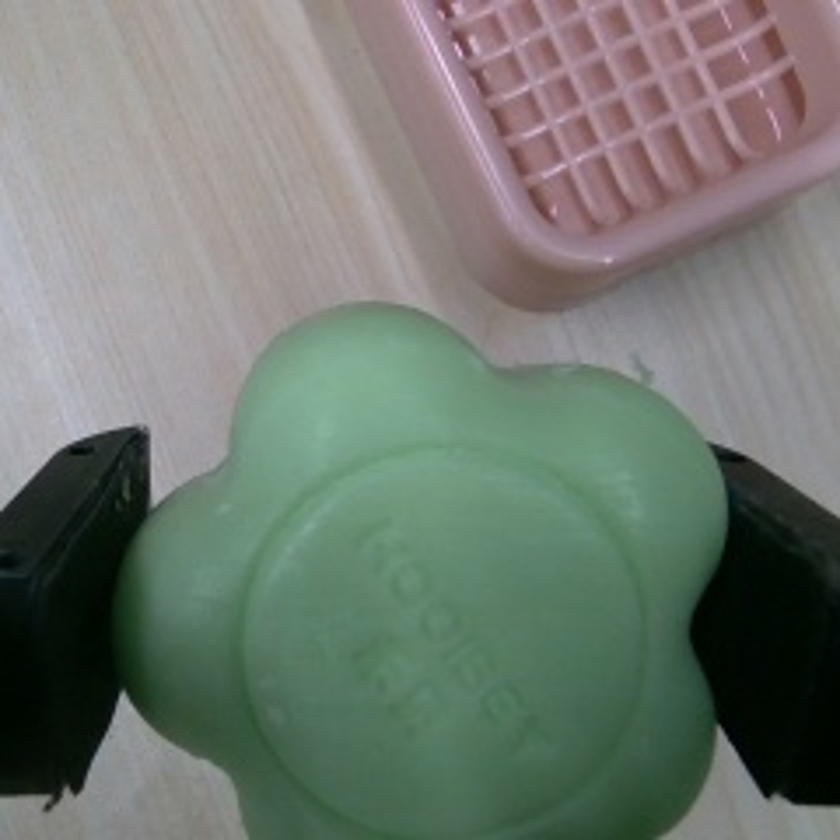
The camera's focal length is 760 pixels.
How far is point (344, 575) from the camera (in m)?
0.067
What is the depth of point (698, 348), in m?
0.181
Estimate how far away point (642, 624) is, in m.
0.069
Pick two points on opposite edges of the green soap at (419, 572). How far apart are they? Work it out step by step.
Actual size ~ 5.8 cm
Edges: (124, 572), (712, 572)
Size in pixels = 712 - 124 = 588 px
